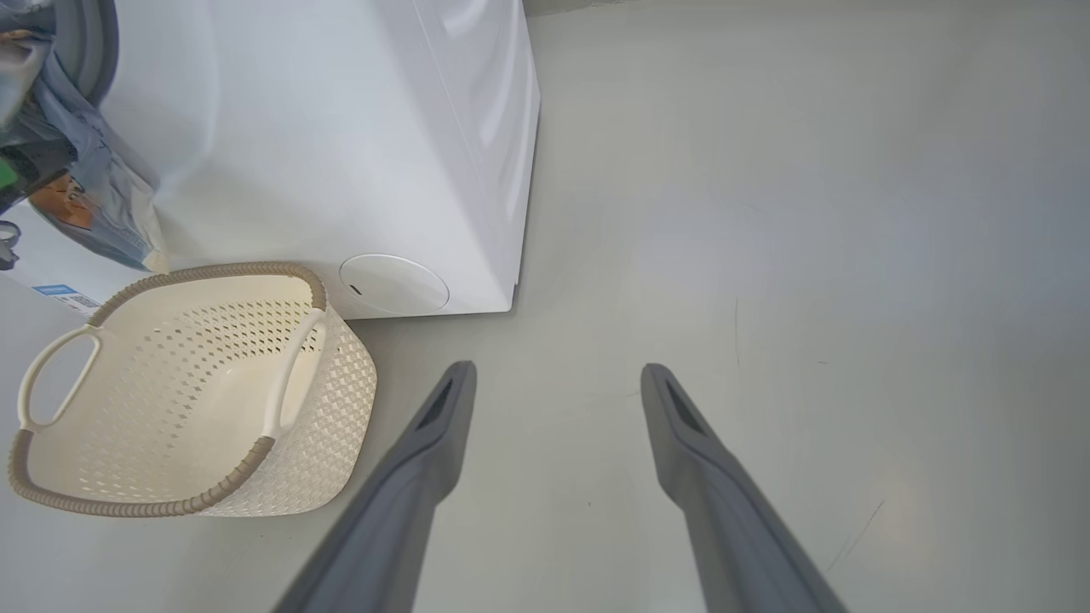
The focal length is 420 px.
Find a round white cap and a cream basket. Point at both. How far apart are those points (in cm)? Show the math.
Round white cap: pixel (393, 284), depth ~ 42.6 cm
Cream basket: pixel (169, 507), depth ~ 27.4 cm
Offset in the image plane ~ 18.8 cm
Depth offset = 42.6 - 27.4 = 15.2 cm
Straight-line distance = sqrt(offset in the image plane**2 + depth offset**2) = sqrt(18.8**2 + 15.2**2) = 24.2 cm
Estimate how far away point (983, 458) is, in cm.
30.2
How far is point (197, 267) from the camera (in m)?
0.411
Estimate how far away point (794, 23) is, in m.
0.669
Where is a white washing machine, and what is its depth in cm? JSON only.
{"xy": [341, 128], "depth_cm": 27.3}
